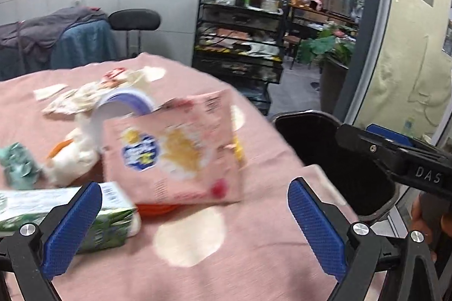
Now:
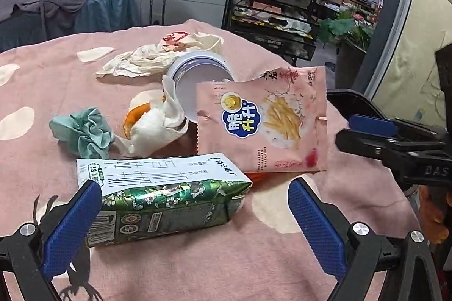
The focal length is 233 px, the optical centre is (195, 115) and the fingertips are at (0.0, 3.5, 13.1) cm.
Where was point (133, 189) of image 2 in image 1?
[25, 215]
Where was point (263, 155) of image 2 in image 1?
[163, 187]
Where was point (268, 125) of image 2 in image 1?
[166, 157]
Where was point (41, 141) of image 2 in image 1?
out of view
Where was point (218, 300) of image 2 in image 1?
out of view
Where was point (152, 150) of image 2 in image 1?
[69, 180]
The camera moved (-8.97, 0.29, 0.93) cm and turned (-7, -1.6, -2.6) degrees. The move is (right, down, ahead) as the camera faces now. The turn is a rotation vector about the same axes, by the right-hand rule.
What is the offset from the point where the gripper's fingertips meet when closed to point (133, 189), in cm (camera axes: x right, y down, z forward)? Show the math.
In image 1: (25, 215)
Lens distortion: too large to triangulate
Estimated depth ≈ 12.7 cm
Right of the camera ≈ -3.6 cm
Down from the camera ≈ 4.3 cm
Offset = (right, down, depth) − fingertips = (-3.6, 4.3, 12.7) − (0.0, 3.5, 13.1) = (-3.6, 0.8, -0.4) cm
Would the fingertips close on that exact spot? maybe
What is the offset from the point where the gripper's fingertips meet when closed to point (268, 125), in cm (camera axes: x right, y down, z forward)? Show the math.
In image 1: (166, 157)
Lens distortion: small
Without the rotation = (166, 157) rotated by (7, 1.6, 2.6) degrees = (172, 127)
Parallax in x = 172 − 268 = -96 px
Pixels from centre = 172 − 195 = -23 px
Depth = (focal length × move right − pixels from centre × move ahead) / parallax = (233 × (-8.97) − (-23) × 0.93) / (-96) = (-2090.01 − (-21.39)) / (-96) = -2068.62 / (-96) = 21.5 cm
Right of the camera ≈ 7.0 cm
Down from the camera ≈ 0.9 cm
Offset = (right, down, depth) − fingertips = (7.0, 0.9, 21.5) − (0.0, 3.5, 13.1) = (7.0, -2.6, 8.4) cm
Would the fingertips close on that exact spot? no
